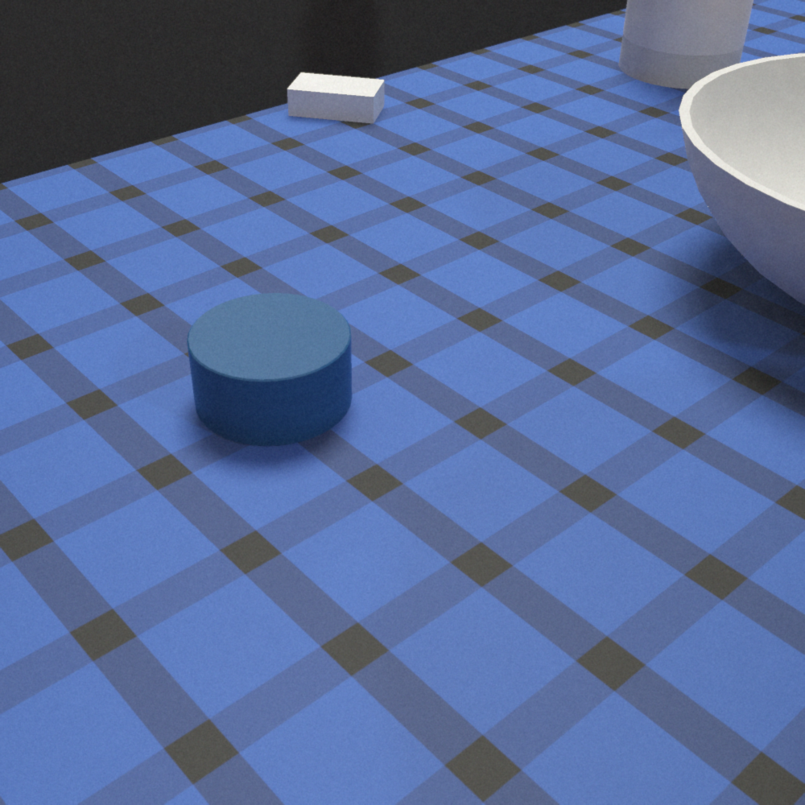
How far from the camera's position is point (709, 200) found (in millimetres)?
294

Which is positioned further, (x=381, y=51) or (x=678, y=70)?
(x=381, y=51)

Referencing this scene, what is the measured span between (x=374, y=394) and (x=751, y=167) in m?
0.16

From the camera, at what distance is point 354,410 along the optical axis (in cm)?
26.6

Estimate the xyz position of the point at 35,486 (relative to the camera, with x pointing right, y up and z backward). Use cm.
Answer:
(-8.6, -2.0, -24.1)

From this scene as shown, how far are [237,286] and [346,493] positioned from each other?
0.335 ft

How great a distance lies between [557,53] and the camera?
505 millimetres

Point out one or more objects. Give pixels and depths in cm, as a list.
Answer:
- cylinder (270, 369): 24.6 cm

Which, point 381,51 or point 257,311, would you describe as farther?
point 381,51

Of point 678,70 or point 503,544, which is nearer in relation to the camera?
point 503,544

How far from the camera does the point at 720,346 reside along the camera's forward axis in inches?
11.59

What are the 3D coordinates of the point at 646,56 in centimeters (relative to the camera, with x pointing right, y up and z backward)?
(11.1, 15.7, -46.7)

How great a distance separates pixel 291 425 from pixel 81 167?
7.45 inches

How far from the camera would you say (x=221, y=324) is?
0.26 m

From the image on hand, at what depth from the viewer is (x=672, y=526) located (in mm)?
233

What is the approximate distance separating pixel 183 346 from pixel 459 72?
0.25 metres

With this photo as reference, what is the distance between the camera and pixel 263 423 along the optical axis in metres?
0.25

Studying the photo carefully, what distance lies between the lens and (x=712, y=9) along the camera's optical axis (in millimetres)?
446
